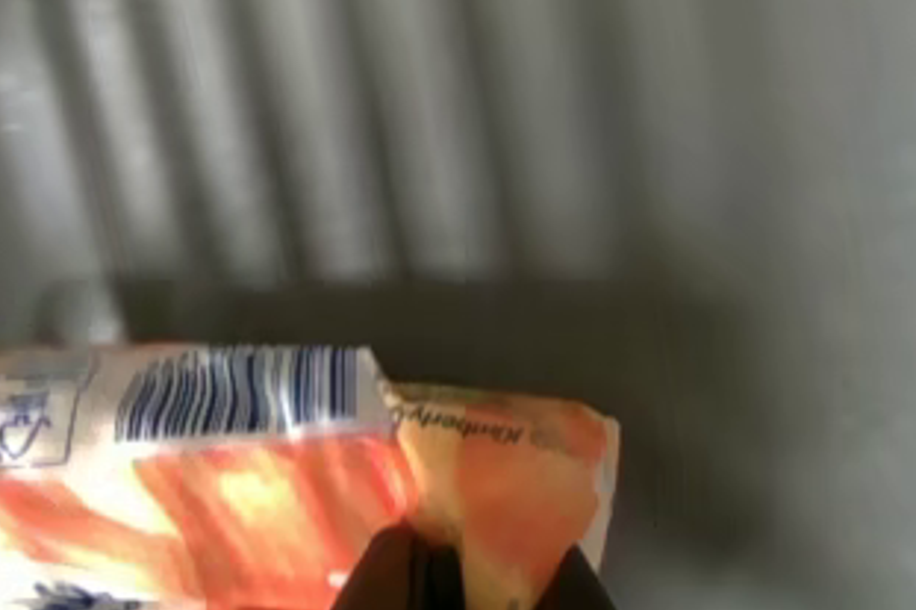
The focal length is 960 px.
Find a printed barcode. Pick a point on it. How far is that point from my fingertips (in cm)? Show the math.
Where the fingertips would meet: pixel (459, 586), depth ≈ 9.5 cm
Printed barcode: pixel (219, 390), depth ≈ 9.6 cm
Ahead = object depth − fingertip depth = 9.6 − 9.5 = 0.1 cm
Right of the fingertips ≈ -2.4 cm
Down from the fingertips ≈ -1.9 cm
Straight-line distance = √(ahead² + right² + down²) = √(0.1² + (-2.4)² + (-1.9)²) = 3.1 cm
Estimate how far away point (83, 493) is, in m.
0.09
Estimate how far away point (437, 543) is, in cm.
8.5
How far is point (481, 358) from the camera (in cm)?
11.8
